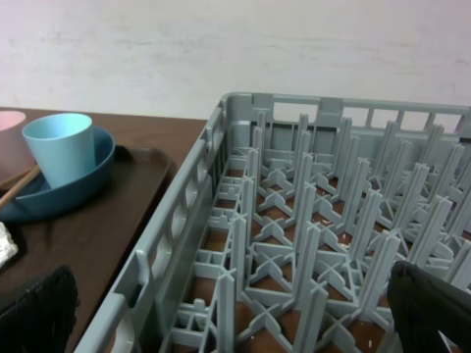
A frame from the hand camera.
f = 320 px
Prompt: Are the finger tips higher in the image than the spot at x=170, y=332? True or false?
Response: True.

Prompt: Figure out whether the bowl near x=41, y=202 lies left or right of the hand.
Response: Left.

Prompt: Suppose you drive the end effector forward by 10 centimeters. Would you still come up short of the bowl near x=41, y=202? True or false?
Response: True.

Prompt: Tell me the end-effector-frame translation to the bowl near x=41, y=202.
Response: Left: 19.7 centimeters; down: 9.6 centimeters; forward: 22.2 centimeters.

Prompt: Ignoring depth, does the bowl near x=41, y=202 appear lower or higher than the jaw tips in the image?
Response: Higher.

